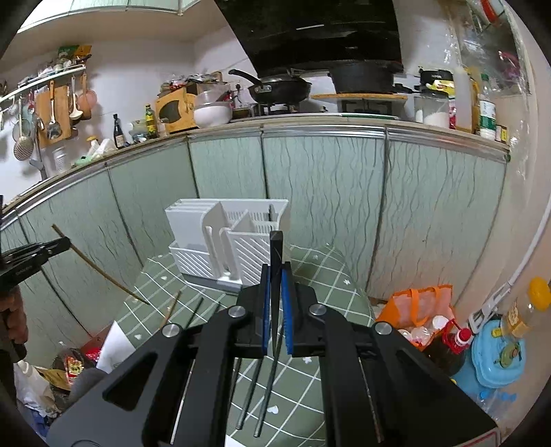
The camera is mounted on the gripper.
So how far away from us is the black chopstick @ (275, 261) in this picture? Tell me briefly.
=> The distance between the lens and the black chopstick @ (275, 261) is 11.2 centimetres.
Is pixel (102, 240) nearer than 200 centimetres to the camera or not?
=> yep
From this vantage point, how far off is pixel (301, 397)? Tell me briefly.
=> Pixel (301, 397) appears at a camera distance of 21.8 centimetres.
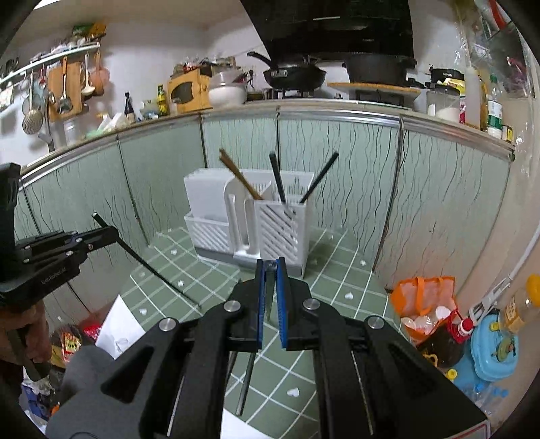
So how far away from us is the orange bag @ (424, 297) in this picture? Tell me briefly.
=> The distance between the lens and the orange bag @ (424, 297) is 49.2 centimetres.
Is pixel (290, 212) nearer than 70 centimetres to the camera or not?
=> yep
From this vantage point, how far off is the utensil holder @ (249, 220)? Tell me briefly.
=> The utensil holder @ (249, 220) appears at a camera distance of 34.2 centimetres.
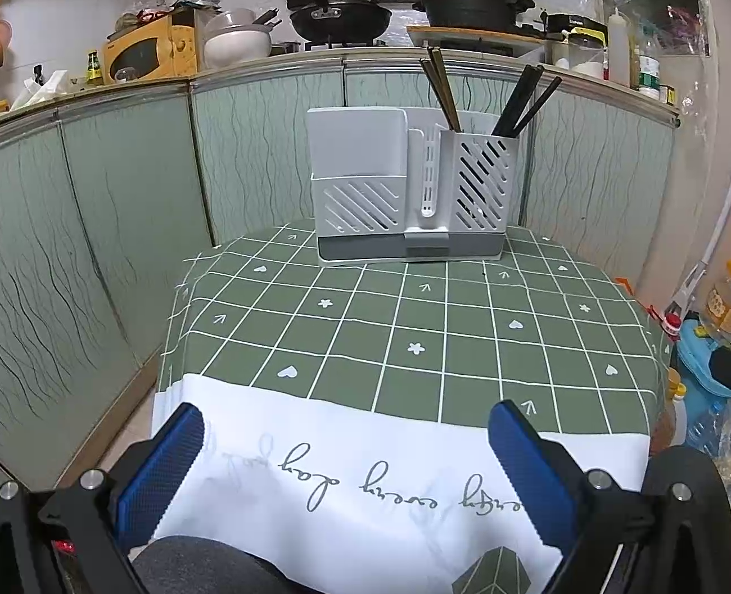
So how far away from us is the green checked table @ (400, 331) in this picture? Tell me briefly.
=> The distance between the lens and the green checked table @ (400, 331) is 31.0 centimetres.
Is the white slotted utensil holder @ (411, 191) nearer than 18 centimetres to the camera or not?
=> nope
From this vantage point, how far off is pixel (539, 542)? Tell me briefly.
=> Pixel (539, 542) appears at a camera distance of 14.5 centimetres.
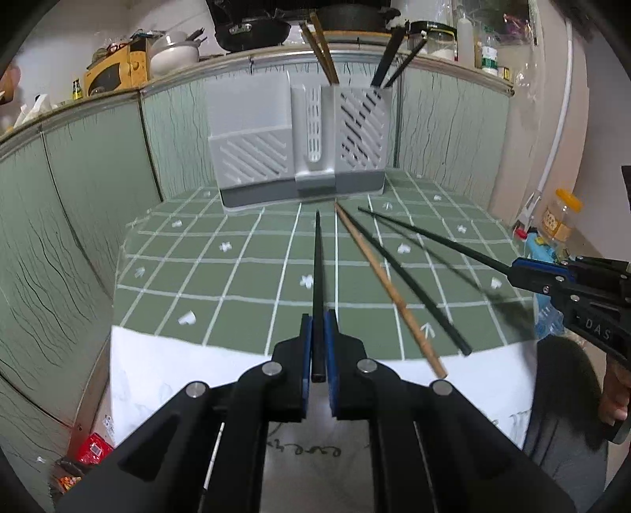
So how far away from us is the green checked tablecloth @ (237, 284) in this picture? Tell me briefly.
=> The distance between the lens and the green checked tablecloth @ (237, 284) is 20.8 centimetres.
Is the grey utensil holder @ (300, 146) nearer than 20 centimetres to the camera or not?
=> nope
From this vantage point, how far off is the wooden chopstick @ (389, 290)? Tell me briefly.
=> The wooden chopstick @ (389, 290) appears at a camera distance of 19.7 centimetres.
